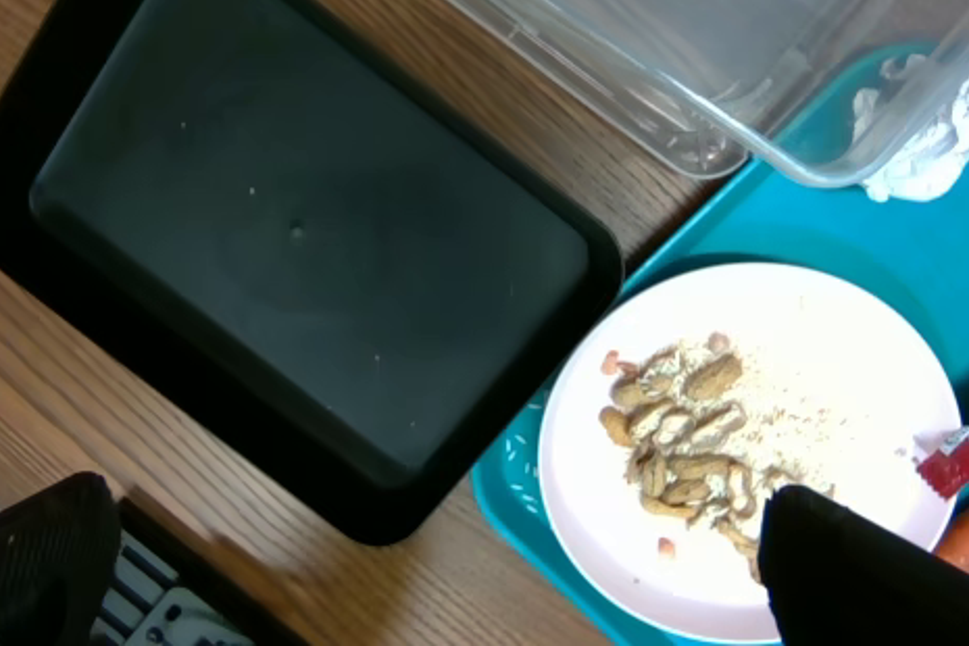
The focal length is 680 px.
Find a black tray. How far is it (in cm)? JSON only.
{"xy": [228, 190], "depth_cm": 33.4}
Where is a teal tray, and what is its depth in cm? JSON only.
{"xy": [965, 257], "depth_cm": 30.3}
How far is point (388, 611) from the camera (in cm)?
36.8
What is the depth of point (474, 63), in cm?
31.5
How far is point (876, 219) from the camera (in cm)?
30.5
